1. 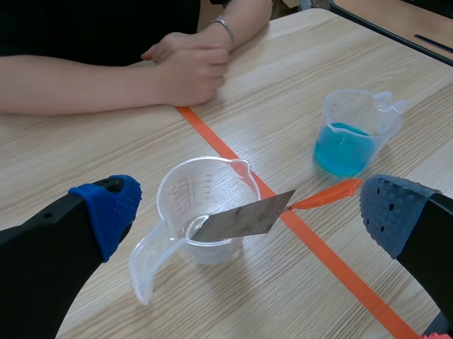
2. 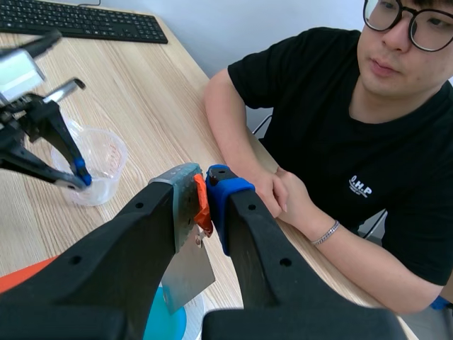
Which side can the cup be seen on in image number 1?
right
